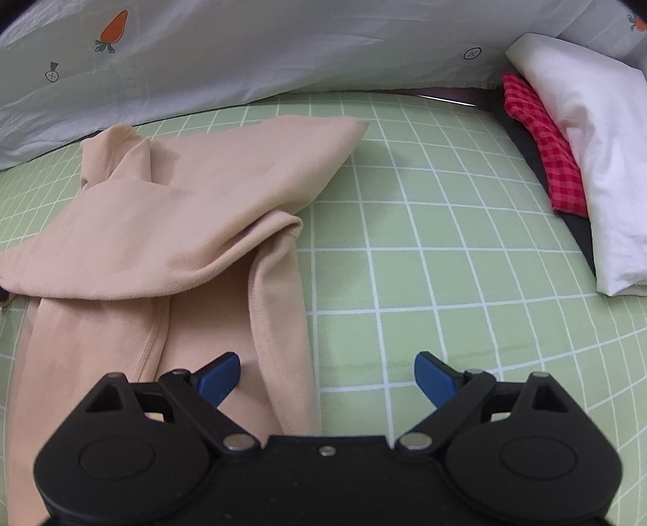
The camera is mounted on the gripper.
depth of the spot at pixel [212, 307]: 15.6 centimeters
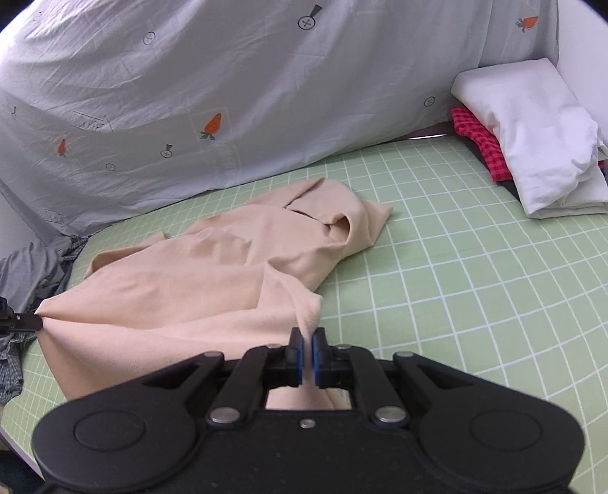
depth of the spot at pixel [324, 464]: 4.2 centimeters
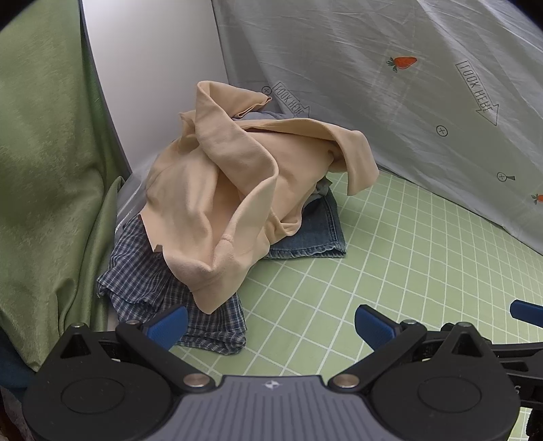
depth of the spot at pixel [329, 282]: 36.7 centimeters
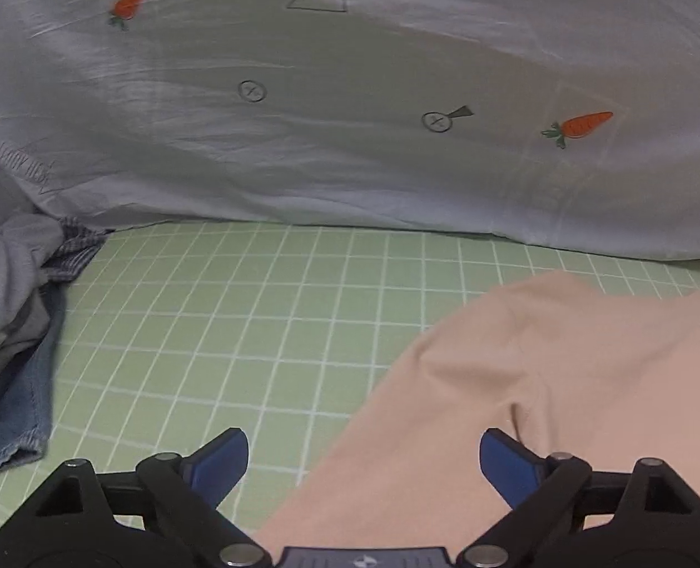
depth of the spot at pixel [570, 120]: 33.4 centimeters
